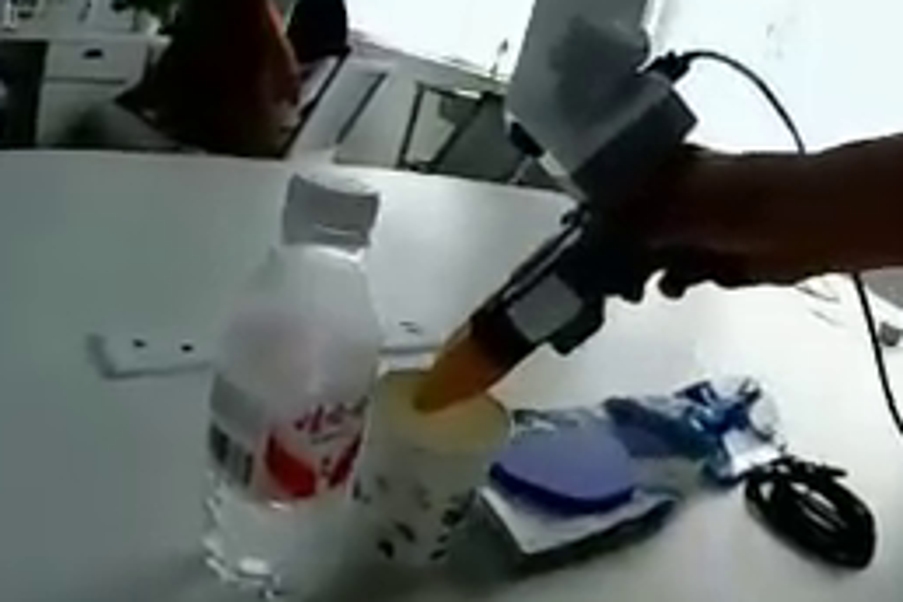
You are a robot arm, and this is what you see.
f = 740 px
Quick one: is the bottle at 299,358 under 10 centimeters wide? Yep
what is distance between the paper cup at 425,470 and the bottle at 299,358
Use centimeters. ~8.7 centimeters
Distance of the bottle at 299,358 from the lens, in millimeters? ~249 millimeters
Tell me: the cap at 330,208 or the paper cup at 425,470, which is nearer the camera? The cap
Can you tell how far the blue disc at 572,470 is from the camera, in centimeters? ~46.1 centimeters
